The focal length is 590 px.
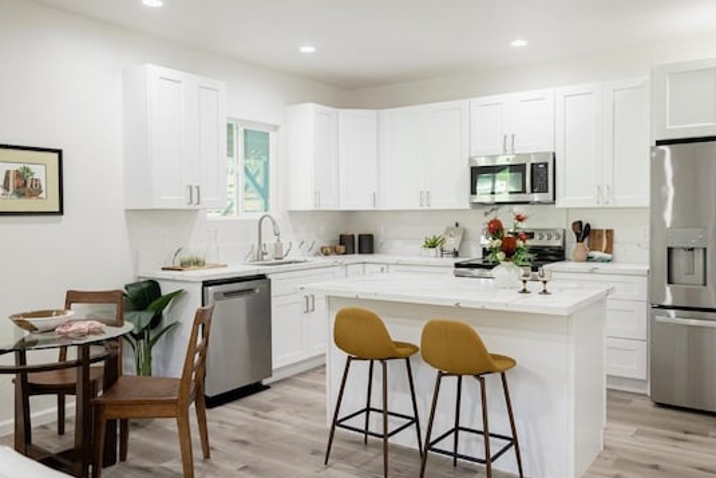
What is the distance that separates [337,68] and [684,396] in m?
4.02

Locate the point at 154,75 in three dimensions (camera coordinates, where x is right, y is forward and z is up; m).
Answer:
(-1.47, 4.33, 1.18)

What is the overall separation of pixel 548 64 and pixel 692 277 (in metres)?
2.35

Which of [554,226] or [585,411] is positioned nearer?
[585,411]

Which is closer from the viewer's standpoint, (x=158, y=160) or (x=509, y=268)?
(x=509, y=268)

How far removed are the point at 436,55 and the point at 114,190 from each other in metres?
2.88

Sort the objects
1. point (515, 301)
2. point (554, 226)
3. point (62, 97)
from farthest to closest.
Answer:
point (554, 226) > point (62, 97) > point (515, 301)

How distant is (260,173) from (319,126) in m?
0.73

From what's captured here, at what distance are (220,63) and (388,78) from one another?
177 cm

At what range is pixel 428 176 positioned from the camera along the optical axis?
5786 mm

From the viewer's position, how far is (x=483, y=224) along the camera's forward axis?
228 inches

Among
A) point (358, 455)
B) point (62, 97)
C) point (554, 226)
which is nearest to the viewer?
point (358, 455)

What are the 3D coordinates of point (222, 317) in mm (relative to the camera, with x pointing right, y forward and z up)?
(-992, 4401, -581)

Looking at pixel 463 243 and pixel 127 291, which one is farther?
pixel 463 243

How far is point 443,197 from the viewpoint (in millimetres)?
5697

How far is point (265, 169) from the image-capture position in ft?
19.0

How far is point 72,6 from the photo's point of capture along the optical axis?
398 cm

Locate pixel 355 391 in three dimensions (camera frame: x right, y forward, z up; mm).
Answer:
(-15, 3690, -947)

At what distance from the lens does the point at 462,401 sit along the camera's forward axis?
3233 millimetres

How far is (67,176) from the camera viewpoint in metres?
4.12

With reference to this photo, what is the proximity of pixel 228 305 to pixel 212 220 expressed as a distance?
1027 millimetres

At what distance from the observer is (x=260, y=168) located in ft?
18.8

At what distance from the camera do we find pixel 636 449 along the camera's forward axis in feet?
11.2
